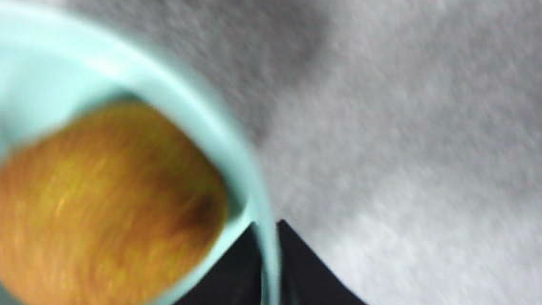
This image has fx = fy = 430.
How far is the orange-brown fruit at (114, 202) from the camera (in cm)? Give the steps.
Real span ≈ 6.3 cm
Edges: (3, 283), (193, 145)
Span in pixels = √((193 - 3)² + (283 - 145)²) = 235 px
Depth = focal length · real span / span in pixels = 430 · 6.3 / 235 = 11.5 cm
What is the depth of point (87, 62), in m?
0.13
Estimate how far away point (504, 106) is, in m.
0.12
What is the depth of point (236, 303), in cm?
8.1
